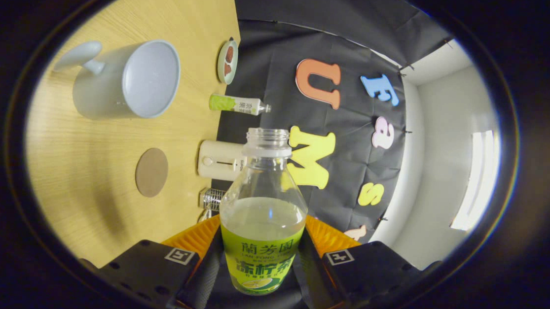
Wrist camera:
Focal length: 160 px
Question: What's the z-distance of the round brown coaster from the camera?
Answer: 24.9 cm

Question: Can you tell if point 238,89 is more than 200 cm away from the camera?
Answer: no

